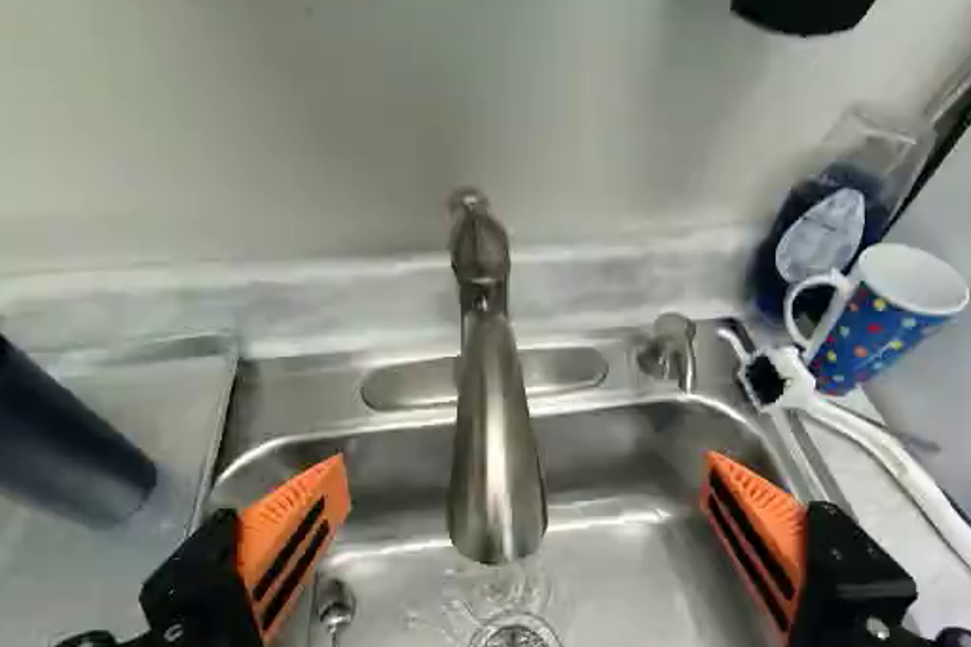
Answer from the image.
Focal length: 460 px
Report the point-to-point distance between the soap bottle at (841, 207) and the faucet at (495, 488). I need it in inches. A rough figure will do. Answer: roughly 16 in
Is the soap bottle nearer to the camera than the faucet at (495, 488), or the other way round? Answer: the faucet
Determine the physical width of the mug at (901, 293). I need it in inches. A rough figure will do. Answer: roughly 4 in
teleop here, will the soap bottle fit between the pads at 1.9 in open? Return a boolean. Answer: false
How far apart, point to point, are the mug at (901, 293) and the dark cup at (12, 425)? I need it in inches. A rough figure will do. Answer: roughly 27 in
